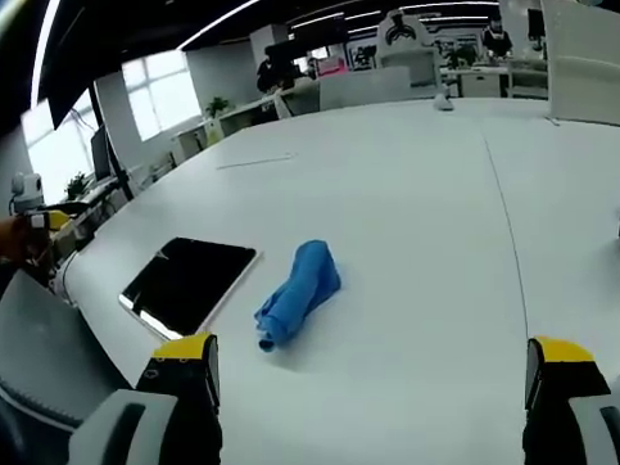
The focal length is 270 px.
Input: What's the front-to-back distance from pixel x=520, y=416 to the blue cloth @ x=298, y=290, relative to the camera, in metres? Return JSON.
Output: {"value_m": 0.12}
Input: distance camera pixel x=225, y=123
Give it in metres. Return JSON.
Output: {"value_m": 3.97}
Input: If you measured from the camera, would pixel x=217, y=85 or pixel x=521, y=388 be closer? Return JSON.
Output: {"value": "pixel x=521, y=388"}
